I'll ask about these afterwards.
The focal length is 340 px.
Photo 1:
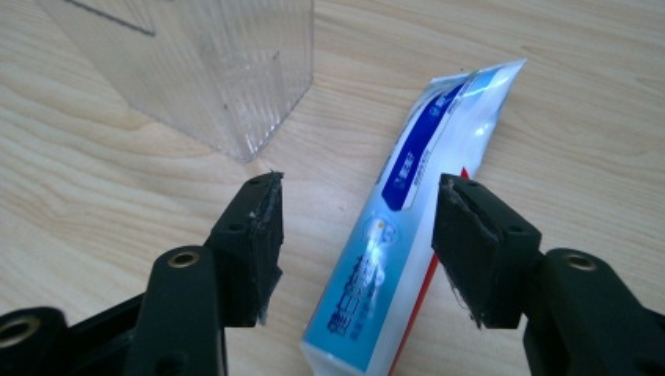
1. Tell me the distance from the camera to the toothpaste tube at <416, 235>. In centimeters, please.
14.4 centimeters
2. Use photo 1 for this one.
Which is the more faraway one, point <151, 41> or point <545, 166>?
point <545, 166>
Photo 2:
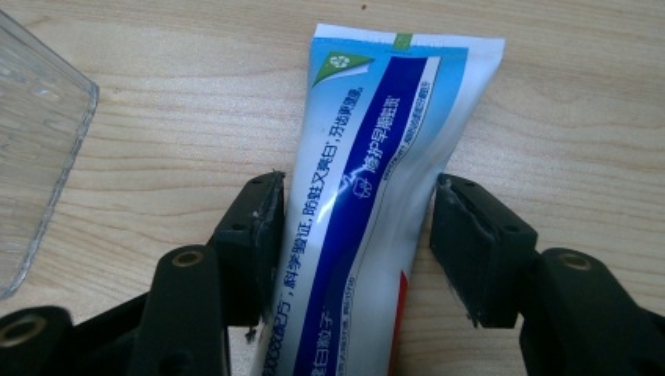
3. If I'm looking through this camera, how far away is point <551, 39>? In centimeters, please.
12.2 centimeters
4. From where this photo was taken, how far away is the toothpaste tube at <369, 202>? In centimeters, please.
8.4 centimeters
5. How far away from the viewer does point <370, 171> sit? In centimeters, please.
8.1 centimeters
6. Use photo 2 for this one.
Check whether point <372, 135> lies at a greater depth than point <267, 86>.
no
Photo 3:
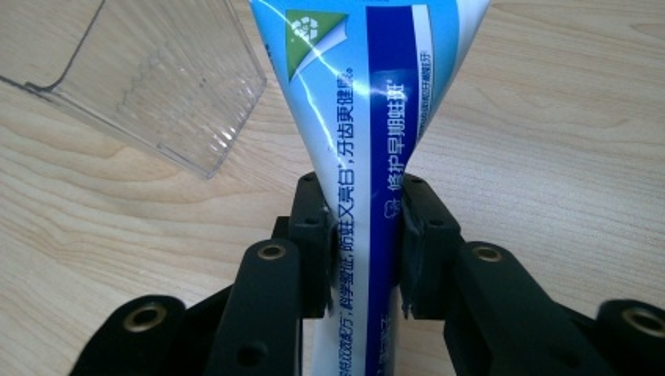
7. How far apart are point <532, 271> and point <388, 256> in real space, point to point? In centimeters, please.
11.8 centimeters
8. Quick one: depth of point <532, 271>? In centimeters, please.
16.4 centimeters
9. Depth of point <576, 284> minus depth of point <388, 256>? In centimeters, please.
7.5 centimeters
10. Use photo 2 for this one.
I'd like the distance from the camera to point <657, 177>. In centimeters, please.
11.2 centimeters
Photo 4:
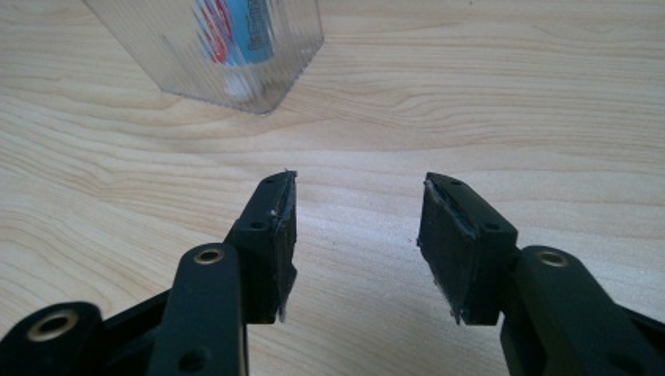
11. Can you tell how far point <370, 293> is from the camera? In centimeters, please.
14.1 centimeters
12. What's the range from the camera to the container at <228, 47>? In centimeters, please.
16.6 centimeters
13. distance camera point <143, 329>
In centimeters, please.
6.6 centimeters
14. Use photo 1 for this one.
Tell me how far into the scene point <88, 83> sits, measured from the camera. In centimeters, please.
23.0 centimeters
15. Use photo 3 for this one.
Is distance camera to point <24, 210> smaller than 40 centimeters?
yes
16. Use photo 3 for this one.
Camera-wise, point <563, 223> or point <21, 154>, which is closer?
point <563, 223>
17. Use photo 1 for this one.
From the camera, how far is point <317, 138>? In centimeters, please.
20.7 centimeters
